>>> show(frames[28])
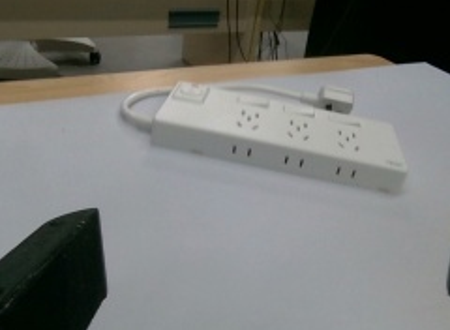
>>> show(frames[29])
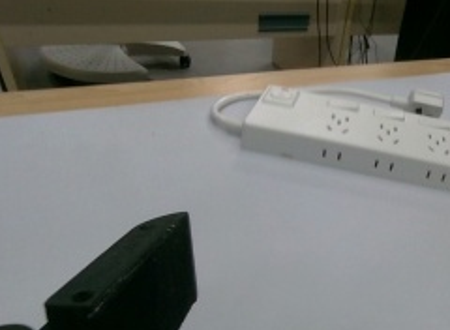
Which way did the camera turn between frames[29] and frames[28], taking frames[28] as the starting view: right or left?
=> left
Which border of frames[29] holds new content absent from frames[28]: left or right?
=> left
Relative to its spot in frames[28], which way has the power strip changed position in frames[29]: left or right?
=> right
